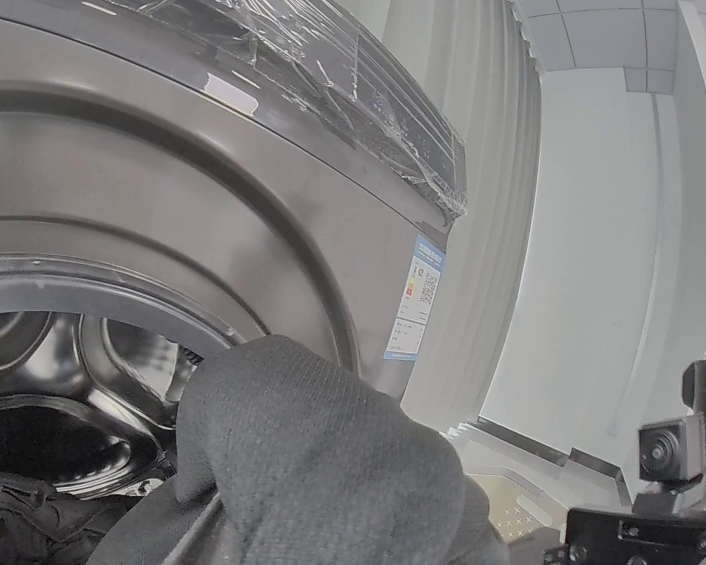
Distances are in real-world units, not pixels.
d(the spot at pixel [85, 218], the spot at pixel [346, 78])	7 inches
d(the spot at pixel [156, 299], the spot at pixel [254, 16])	6 inches
d(the spot at pixel [401, 25], the spot at pixel [50, 377])	49 inches
the spot at pixel [85, 218] range from camera	4 inches
shallower of the spot at pixel [401, 25] and the spot at pixel [156, 299]	the spot at pixel [156, 299]
